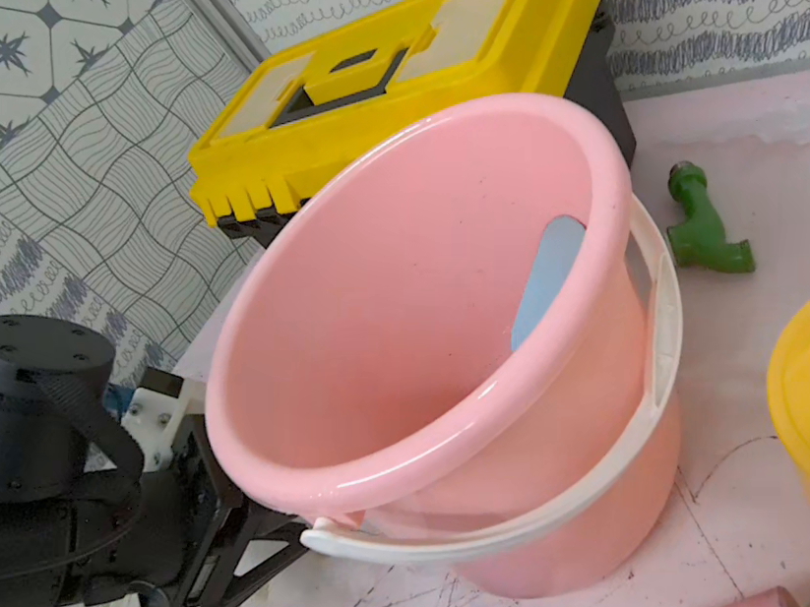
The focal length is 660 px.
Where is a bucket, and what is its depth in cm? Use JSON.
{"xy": [484, 454], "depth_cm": 24.0}
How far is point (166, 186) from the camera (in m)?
0.791
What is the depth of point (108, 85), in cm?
74.0
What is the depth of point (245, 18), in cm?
83.2
